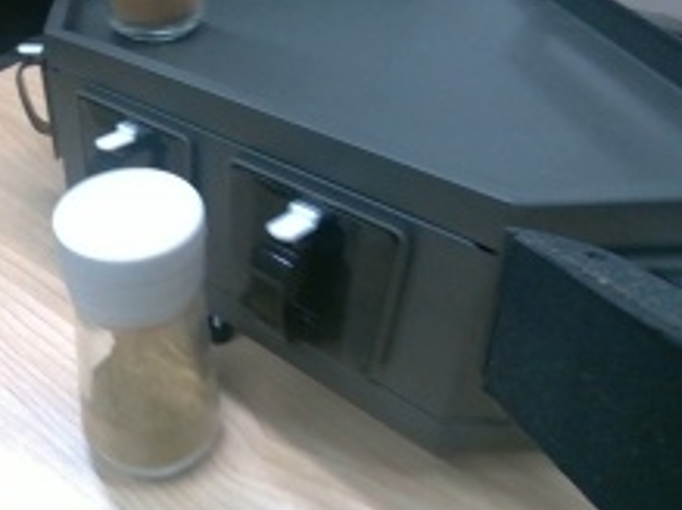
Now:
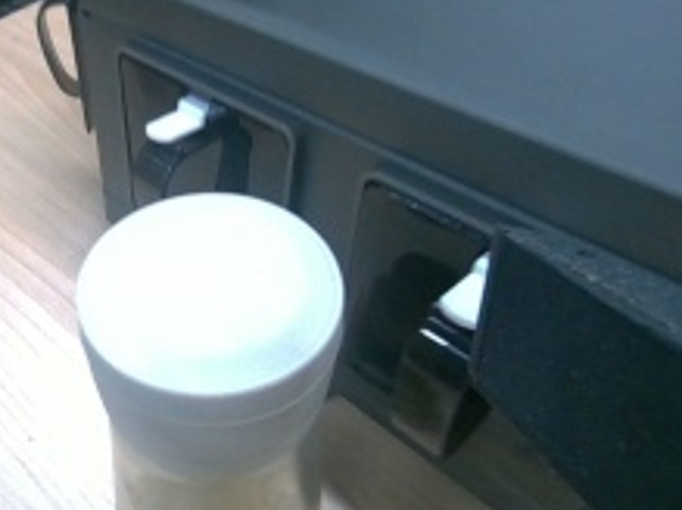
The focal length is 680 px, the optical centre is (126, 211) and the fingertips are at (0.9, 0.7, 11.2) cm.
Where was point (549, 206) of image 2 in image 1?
[339, 175]
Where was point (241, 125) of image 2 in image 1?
[161, 141]
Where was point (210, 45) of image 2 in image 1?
[138, 87]
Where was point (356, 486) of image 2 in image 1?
[248, 390]
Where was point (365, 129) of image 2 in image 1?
[232, 135]
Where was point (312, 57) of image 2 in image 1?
[206, 85]
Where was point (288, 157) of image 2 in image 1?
[187, 156]
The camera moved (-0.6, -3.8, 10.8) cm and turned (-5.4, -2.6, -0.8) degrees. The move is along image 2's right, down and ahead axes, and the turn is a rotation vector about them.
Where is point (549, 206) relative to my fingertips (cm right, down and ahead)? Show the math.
Match in image 1: (339, 175)
Lens distortion: small
Without the rotation = (339, 175) rotated by (5.4, 2.6, 0.8) degrees = (377, 112)
Parallax in x = 377 - 549 = -172 px
Pixels from centre = 377 - 126 = 251 px
Depth = (focal length × move right - pixels from centre × move ahead) / parallax = (680 × (-0.6) - 251 × 10.8) / (-172) = (-408 - 2710.8) / (-172) = -3118.8 / (-172) = 18.1 cm
Right of the camera = (x - centre x) × depth / focal length = (549 - 126) × 18.1 / 680 = 11.3 cm
Down from the camera = (y - centre y) × depth / focal length = (206 - 211) × 18.1 / 680 = -0.1 cm
From the fingertips = (right, down, depth) - fingertips = (11.3, -0.1, 18.1) - (0.9, 0.7, 11.2) = (10.4, -0.8, 6.9) cm
Between the fingers? no
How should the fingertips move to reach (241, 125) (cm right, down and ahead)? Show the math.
Match in image 1: (161, 141)
Lens distortion: small
Without the rotation = (161, 141) rotated by (5.4, 2.6, 0.8) degrees = (194, 76)
Parallax in y = 76 - 125 = -49 px
Pixels from centre = 76 - 211 = -135 px
Depth = (focal length × move down - pixels from centre × move ahead) / parallax = (680 × (-3.8) - (-135) × 10.8) / (-49) = (-2584 - (-1458)) / (-49) = -1126 / (-49) = 23.0 cm
Right of the camera = (x - centre x) × depth / focal length = (241 - 126) × 23.0 / 680 = 3.9 cm
Down from the camera = (y - centre y) × depth / focal length = (125 - 211) × 23.0 / 680 = -2.9 cm
From the fingertips = (right, down, depth) - fingertips = (3.9, -2.9, 23.0) - (0.9, 0.7, 11.2) = (3.0, -3.6, 11.8) cm
Between the fingers? no
